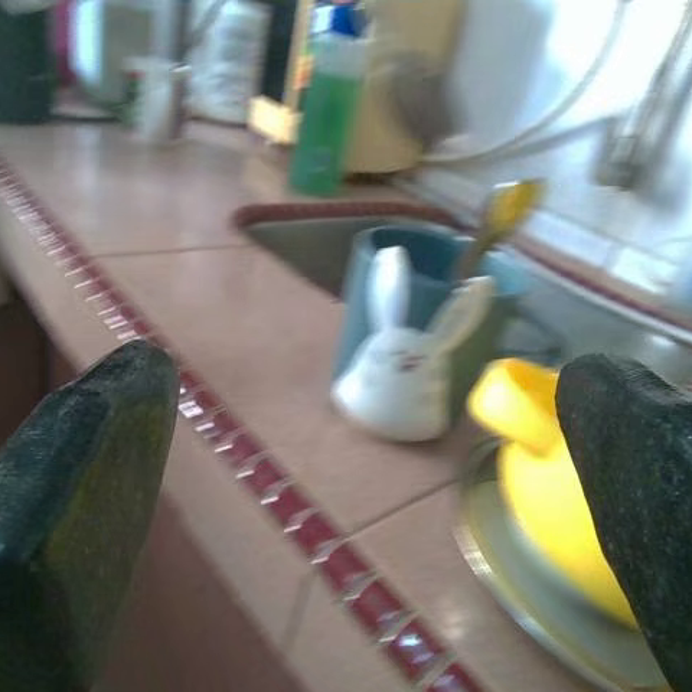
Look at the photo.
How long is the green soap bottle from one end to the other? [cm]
about 16.7 centimeters
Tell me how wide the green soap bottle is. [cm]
about 5.4 centimeters
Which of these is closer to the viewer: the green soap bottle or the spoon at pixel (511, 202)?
the spoon
